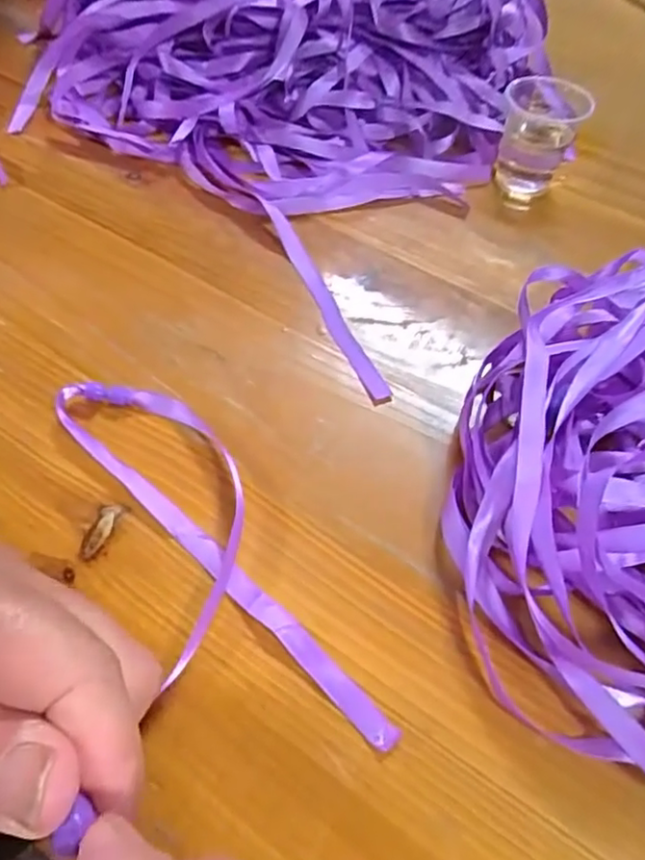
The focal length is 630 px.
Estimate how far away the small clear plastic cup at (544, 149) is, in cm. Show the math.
Opposite edges: (578, 85), (508, 202)
Physical size: about 8.4 cm
Size in the image = sqrt((578 - 508)^2 + (202 - 85)^2) = 136 px
Distance = focal length * physical size / size in the image = 630 * 8.4 / 136 = 38.9 cm
